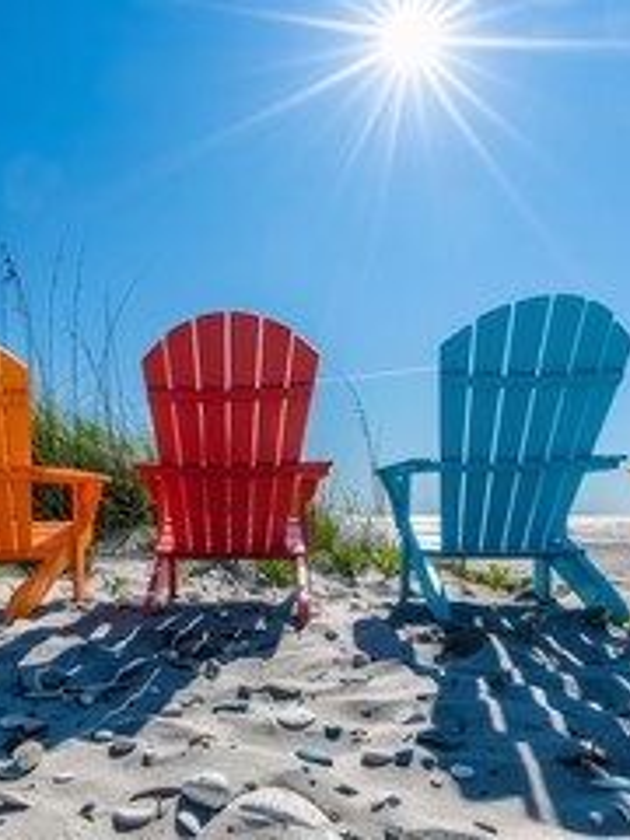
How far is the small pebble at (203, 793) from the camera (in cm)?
178.1
